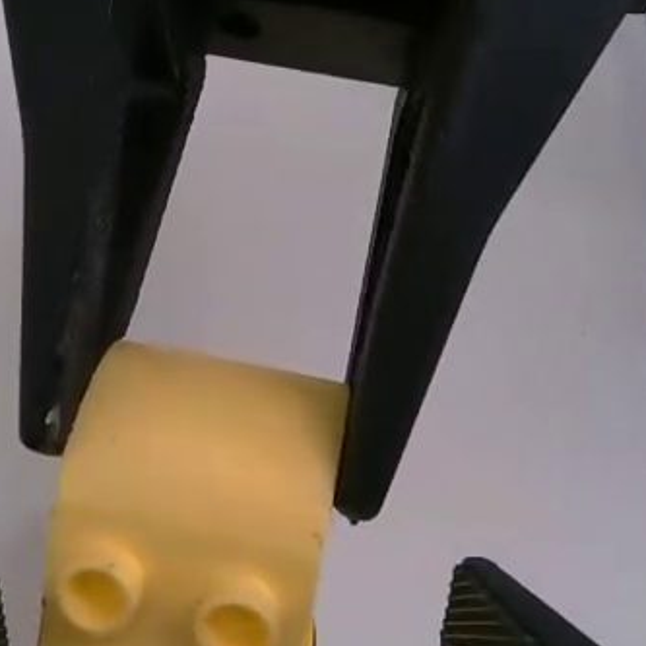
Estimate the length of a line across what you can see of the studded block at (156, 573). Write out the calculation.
True span ~ 3.0 cm
Edge pixels: (48, 559), (315, 594)
Apparent span = sqrt((315 - 48)**2 + (594 - 559)**2) = 269 px
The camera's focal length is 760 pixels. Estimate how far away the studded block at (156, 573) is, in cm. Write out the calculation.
Depth = focal length * true span / apparent span = 760 * 3.0 / 269 = 8.5 cm
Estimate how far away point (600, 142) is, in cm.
40.7
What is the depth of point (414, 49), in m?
0.12
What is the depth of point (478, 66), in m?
0.07
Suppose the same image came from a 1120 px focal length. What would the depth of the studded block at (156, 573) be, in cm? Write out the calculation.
Depth = focal length * true span / apparent span = 1120 * 3.0 / 269 = 12.5 cm
